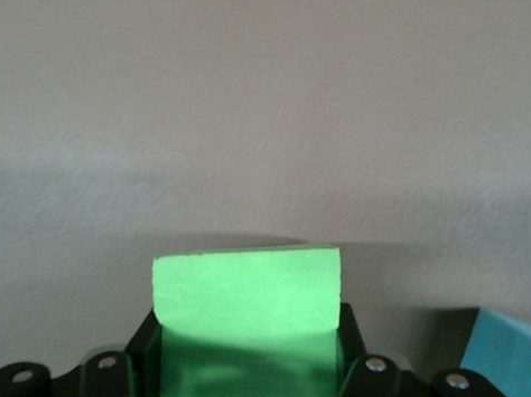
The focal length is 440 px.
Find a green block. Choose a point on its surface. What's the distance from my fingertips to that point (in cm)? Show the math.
Where the fingertips would meet: pixel (252, 336), depth ≈ 16.4 cm
Green block: pixel (248, 318), depth ≈ 13.3 cm
Forward = object depth − fingertip depth = 13.3 − 16.4 = -3.1 cm
Right of the fingertips ≈ 0.0 cm
Down from the fingertips ≈ -1.7 cm
Straight-line distance = √(forward² + right² + down²) = √((-3.1)² + 0.0² + (-1.7)²) = 3.5 cm
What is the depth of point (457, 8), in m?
0.212
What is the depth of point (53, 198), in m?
0.219
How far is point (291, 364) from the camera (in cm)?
13.2
